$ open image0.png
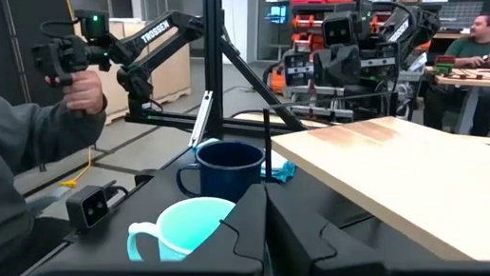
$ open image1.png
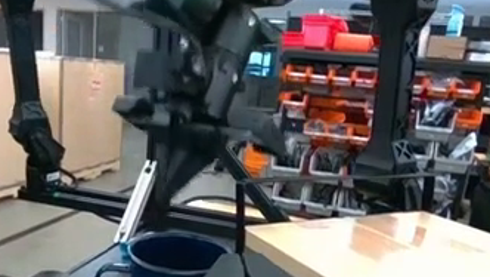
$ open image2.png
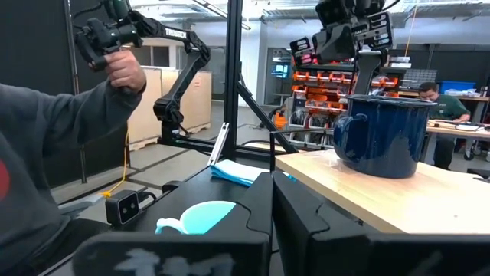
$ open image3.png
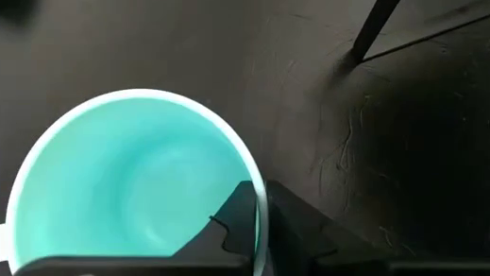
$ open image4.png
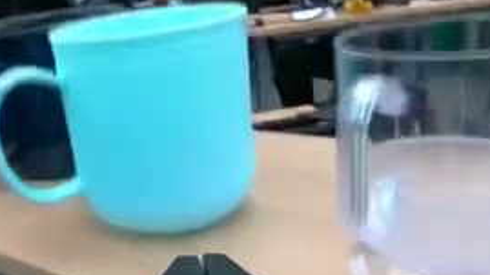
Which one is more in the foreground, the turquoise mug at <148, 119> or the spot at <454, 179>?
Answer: the spot at <454, 179>
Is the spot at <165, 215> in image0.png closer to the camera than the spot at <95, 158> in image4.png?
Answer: no
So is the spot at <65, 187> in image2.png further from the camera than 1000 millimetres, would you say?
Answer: yes
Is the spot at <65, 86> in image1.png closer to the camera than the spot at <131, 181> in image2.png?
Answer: no
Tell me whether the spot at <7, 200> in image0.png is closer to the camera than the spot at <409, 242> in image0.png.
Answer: no
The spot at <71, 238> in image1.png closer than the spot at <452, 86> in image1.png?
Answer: no
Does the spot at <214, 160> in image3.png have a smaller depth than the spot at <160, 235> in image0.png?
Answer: yes
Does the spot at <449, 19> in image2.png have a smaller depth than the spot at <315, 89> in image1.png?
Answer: no
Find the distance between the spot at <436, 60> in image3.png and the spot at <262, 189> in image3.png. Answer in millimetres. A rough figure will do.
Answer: ~158 millimetres
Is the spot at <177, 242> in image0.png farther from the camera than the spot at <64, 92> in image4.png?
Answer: yes
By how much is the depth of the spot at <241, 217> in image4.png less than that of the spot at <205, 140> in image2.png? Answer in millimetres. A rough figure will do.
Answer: 595 millimetres
